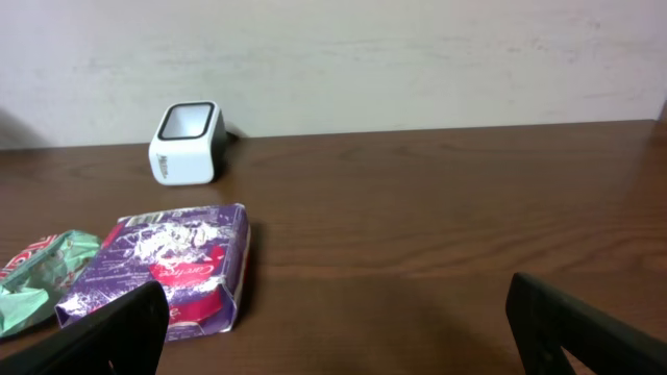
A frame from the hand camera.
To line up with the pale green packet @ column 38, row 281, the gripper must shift left.
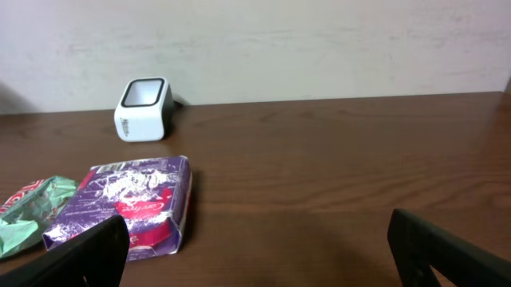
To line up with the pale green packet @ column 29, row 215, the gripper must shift left.
